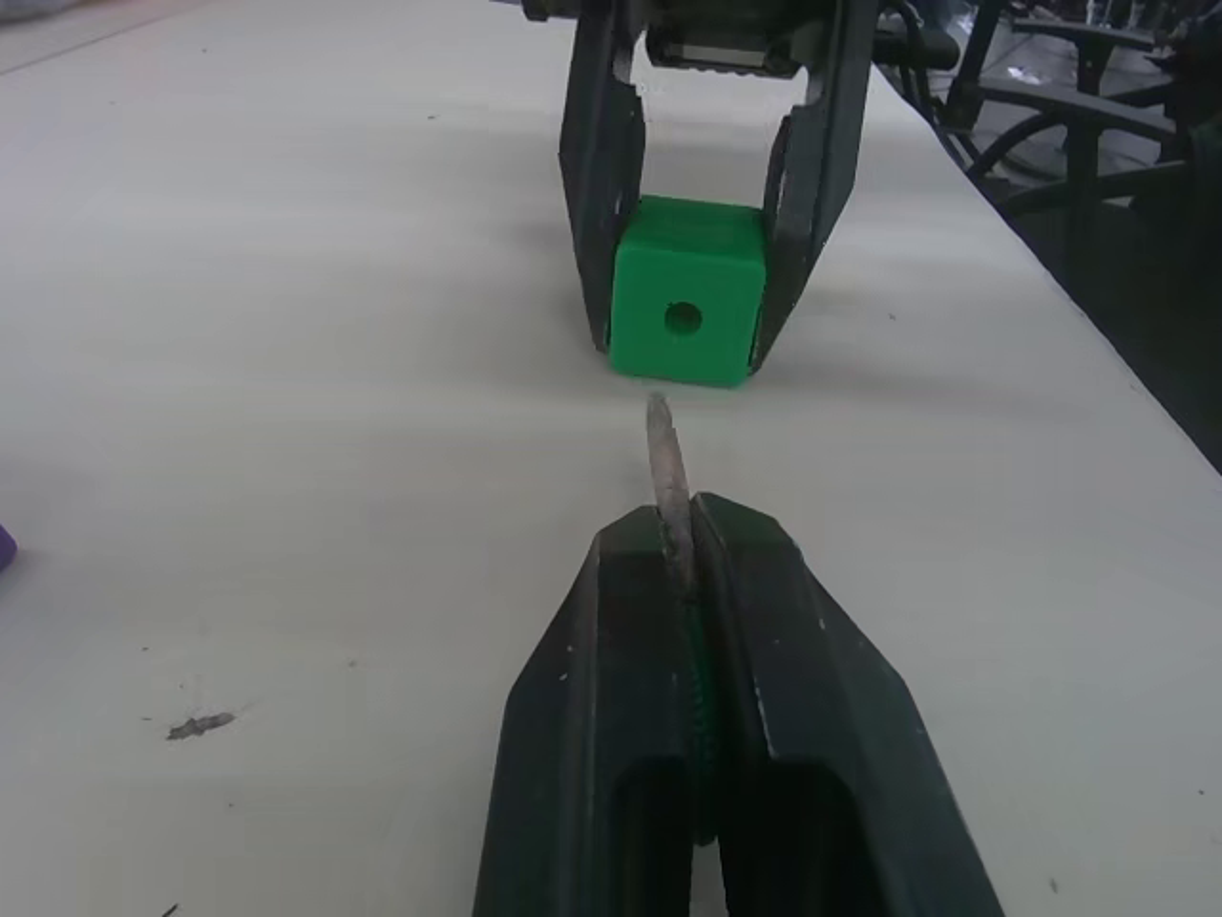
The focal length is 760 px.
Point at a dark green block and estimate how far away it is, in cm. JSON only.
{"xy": [690, 258], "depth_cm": 14.3}
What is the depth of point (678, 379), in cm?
16.1
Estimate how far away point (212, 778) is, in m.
0.09
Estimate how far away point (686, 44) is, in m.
0.16
